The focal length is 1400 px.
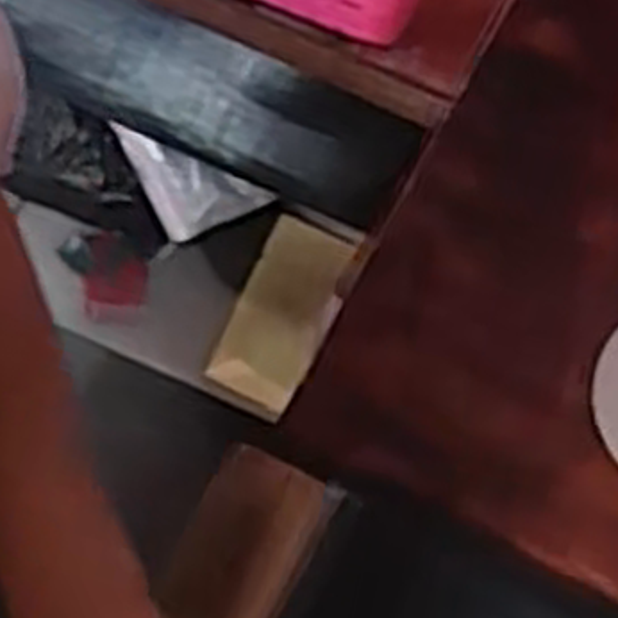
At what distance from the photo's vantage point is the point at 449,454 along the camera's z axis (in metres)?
0.466

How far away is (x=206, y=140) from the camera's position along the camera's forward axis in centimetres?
120.2

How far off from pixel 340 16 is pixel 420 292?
0.264 metres

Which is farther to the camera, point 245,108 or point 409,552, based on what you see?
point 245,108

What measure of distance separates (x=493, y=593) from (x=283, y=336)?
77.8cm

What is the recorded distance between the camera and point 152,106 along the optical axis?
1.202 meters

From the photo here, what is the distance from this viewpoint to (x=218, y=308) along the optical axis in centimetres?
123.6

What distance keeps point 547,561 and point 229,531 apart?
106 millimetres

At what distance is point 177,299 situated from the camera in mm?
1224

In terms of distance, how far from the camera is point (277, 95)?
1.169m

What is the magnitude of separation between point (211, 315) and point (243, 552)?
0.812 metres

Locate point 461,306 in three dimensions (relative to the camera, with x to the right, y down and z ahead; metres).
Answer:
(0.052, -0.001, 0.480)

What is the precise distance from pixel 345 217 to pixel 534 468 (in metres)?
0.738

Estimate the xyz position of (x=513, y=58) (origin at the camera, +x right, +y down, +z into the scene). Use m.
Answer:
(0.075, -0.092, 0.507)

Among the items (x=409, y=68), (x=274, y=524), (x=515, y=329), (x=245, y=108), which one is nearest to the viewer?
(x=274, y=524)

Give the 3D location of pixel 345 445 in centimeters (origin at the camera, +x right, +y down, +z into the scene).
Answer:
(1.2, 4.6, 47.1)

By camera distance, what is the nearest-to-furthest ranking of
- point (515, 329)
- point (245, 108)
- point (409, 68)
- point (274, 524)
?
point (274, 524), point (515, 329), point (409, 68), point (245, 108)

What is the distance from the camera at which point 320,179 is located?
3.880 feet

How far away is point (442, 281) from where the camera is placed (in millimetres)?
483

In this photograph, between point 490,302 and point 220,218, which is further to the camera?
point 220,218

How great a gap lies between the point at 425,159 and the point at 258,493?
140mm

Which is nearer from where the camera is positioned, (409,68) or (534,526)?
(534,526)

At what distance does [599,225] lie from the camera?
486 mm
